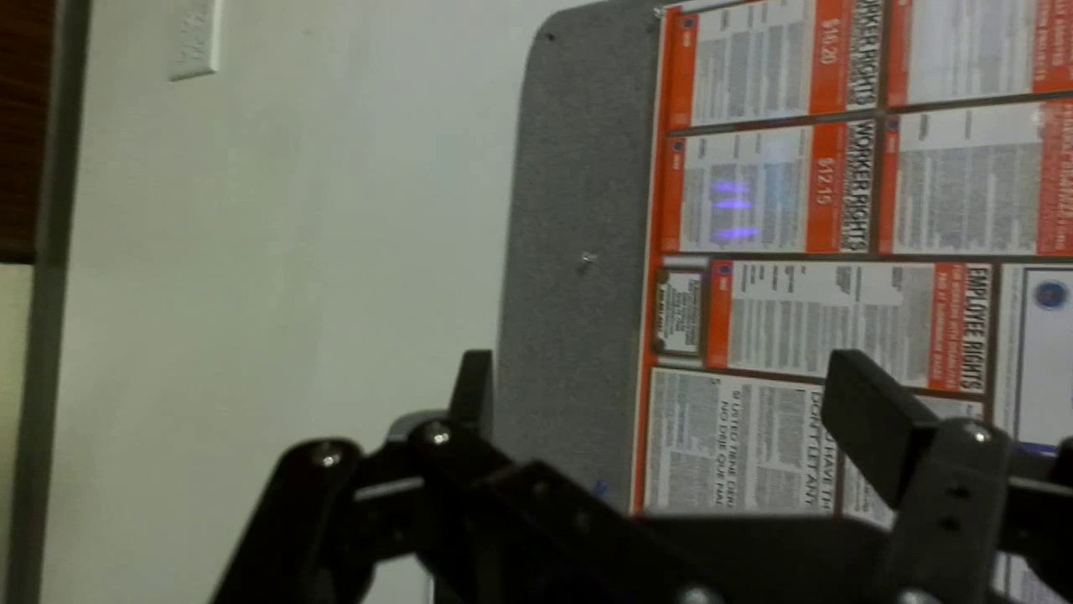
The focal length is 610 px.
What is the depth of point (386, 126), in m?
0.69
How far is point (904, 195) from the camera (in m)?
0.42
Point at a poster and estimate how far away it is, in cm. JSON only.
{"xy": [765, 187], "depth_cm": 46.4}
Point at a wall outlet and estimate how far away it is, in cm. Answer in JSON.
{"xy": [195, 47], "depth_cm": 89.1}
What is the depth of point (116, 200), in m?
0.99
